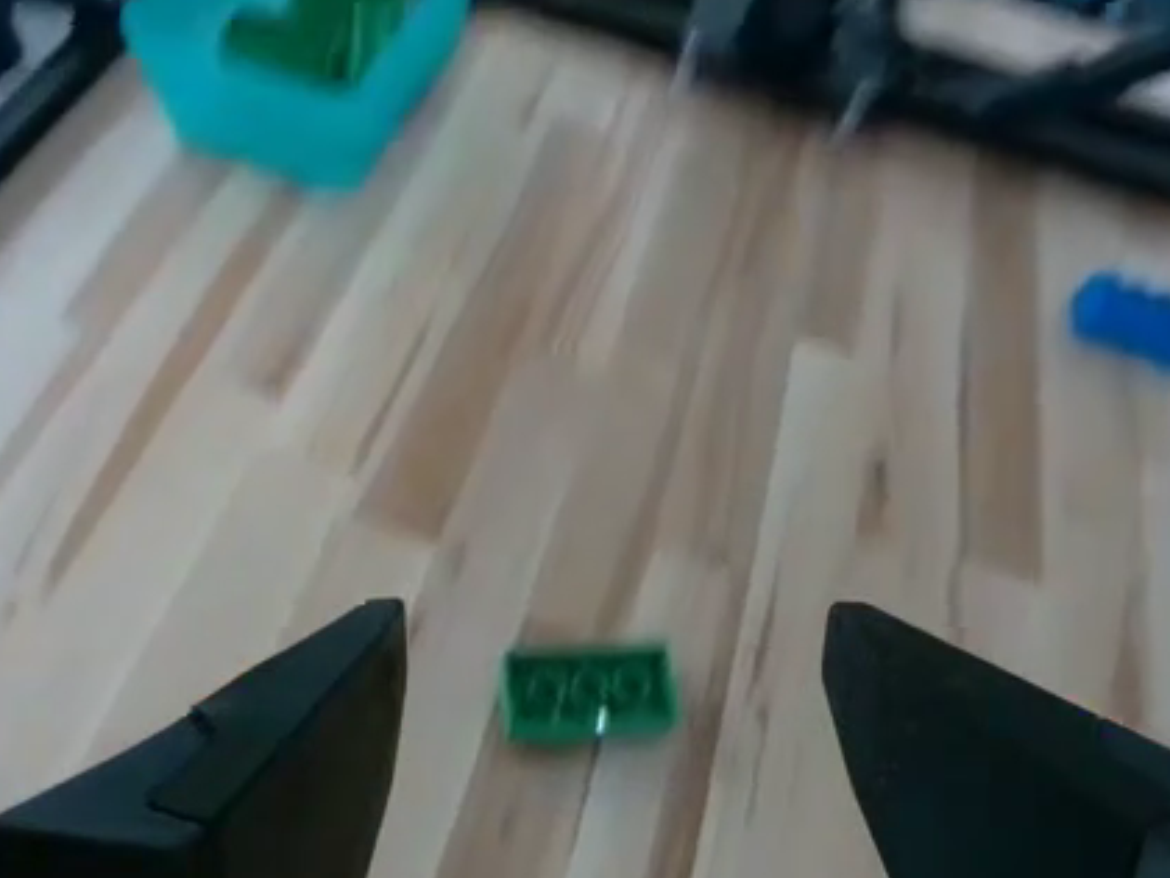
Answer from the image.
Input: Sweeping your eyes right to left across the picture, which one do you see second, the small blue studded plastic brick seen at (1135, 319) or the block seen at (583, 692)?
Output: The block.
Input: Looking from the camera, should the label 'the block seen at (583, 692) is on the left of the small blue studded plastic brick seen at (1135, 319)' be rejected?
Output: No.
